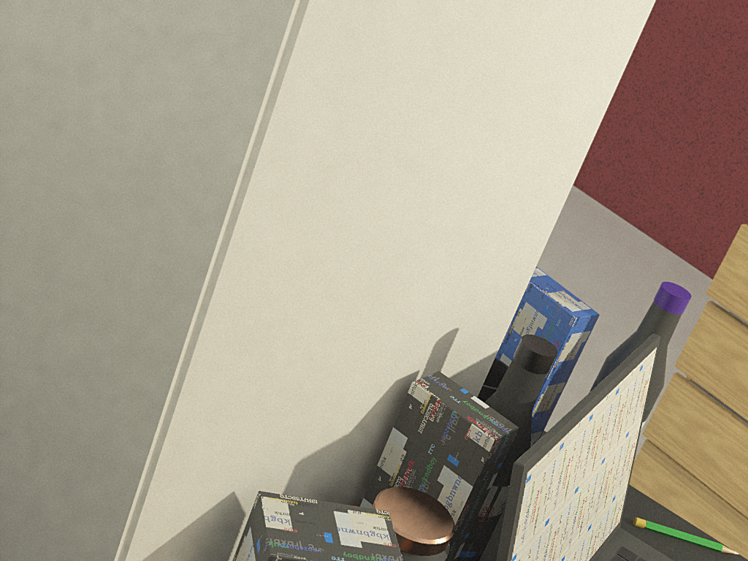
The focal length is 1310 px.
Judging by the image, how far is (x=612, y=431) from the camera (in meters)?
1.11

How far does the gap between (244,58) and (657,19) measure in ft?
11.56

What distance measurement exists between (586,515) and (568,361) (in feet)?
0.64

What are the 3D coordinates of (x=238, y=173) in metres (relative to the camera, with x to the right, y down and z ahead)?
(-0.070, -0.055, 0.676)

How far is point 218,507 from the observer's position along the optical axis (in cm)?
85.8

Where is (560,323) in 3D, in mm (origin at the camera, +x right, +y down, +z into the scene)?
(176, 41, 1238)

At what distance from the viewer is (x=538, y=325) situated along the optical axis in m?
1.26

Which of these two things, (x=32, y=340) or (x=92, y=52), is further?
(x=32, y=340)

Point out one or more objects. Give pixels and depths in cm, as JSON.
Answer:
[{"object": "jar", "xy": [418, 523], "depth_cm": 92.4}]

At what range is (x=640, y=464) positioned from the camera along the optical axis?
230.7 centimetres

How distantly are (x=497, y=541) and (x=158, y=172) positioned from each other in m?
0.60

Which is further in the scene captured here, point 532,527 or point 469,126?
point 532,527

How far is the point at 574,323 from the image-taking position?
122.9 cm

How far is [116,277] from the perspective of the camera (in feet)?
2.43

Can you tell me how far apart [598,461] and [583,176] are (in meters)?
3.21

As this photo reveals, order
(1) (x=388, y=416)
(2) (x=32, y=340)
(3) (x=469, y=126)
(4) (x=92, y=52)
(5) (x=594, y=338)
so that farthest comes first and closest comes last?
1. (5) (x=594, y=338)
2. (1) (x=388, y=416)
3. (3) (x=469, y=126)
4. (2) (x=32, y=340)
5. (4) (x=92, y=52)

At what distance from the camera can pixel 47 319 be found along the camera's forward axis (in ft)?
2.56

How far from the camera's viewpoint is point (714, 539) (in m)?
1.31
